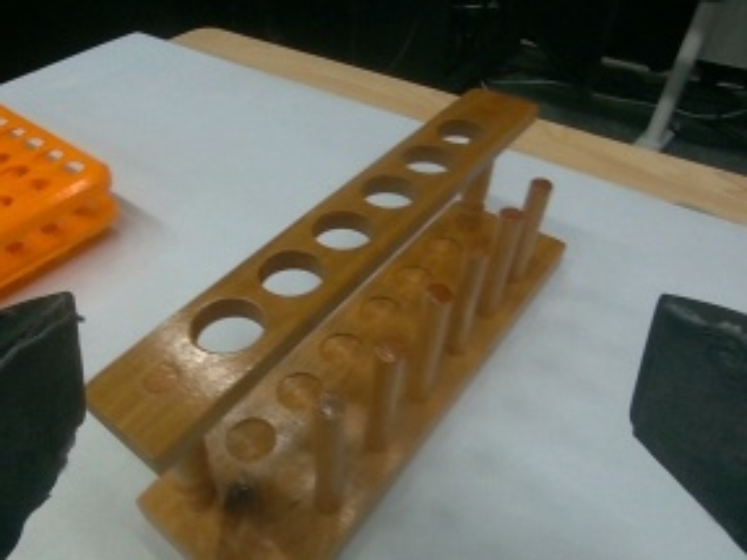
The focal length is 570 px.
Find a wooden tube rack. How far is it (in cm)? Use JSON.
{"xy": [277, 423], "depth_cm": 23.0}
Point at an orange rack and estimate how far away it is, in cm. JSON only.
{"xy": [1, 188], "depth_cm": 30.7}
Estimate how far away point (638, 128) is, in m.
1.642
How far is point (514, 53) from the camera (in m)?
2.005
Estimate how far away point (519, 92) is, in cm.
183.5
